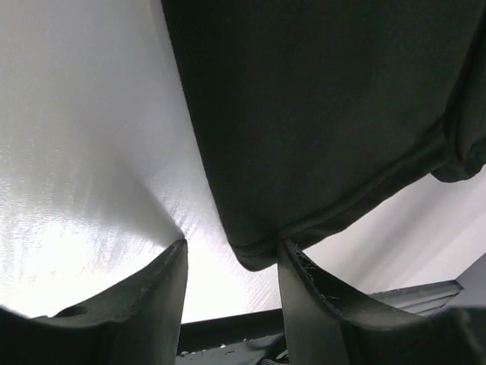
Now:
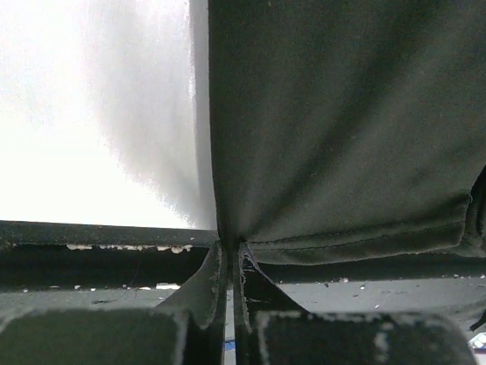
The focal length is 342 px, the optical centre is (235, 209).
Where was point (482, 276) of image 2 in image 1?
[225, 348]
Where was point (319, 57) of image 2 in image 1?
out of view
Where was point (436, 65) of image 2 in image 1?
out of view
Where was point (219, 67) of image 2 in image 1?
moved
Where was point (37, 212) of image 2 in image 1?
out of view
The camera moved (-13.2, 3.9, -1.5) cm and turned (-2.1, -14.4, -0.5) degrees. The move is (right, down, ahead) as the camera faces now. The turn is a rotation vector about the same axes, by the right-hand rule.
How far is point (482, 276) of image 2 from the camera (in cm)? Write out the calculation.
Match in image 1: (225, 348)
Lens distortion: small
With the camera's turn undone = (225, 348) rotated by (2.1, 14.4, 0.5) degrees = (311, 337)
Disparity in x = 311 - 482 = -171 px
Pixels from centre = 311 - 235 = 76 px
Depth = (focal length · move right - pixels from centre · move ahead) / disparity = (342 · (-13.2) - 76 · (-1.5)) / (-171) = (-4514.4 - (-114)) / (-171) = -4400.4 / (-171) = 25.7 cm
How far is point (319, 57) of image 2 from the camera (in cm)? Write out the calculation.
Match in image 1: out of view, so can't triangulate
Estimated depth ≈ 10.6 cm
